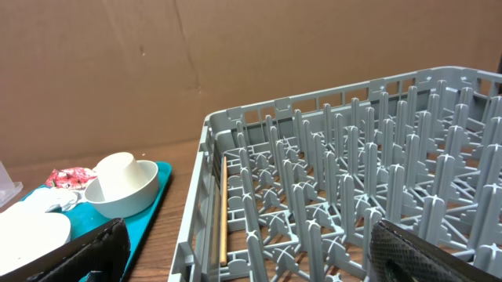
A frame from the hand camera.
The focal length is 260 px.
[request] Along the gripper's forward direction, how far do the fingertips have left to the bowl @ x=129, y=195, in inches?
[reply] ~9.4 in.
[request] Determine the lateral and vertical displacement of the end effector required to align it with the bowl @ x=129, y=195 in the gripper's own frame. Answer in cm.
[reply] 18.2 cm left, 16.3 cm down.
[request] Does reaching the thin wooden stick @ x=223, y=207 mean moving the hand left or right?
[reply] Left.
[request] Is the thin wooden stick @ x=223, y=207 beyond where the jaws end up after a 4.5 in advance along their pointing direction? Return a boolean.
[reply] True
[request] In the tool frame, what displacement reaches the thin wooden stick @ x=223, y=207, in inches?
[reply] 1.4 in left, 6.4 in down, 8.4 in forward.
